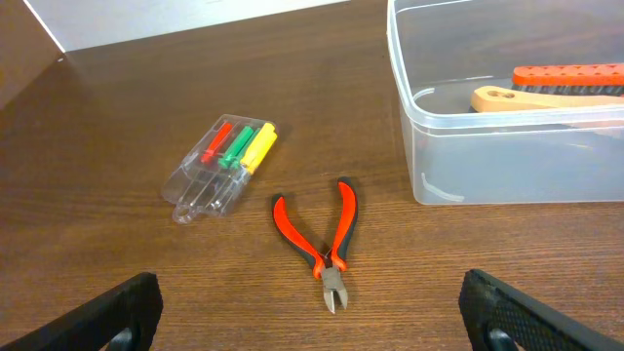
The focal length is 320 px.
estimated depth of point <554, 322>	6.2cm
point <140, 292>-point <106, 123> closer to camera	Point <140, 292>
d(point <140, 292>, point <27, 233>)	33.1cm
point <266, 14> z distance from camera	55.8cm
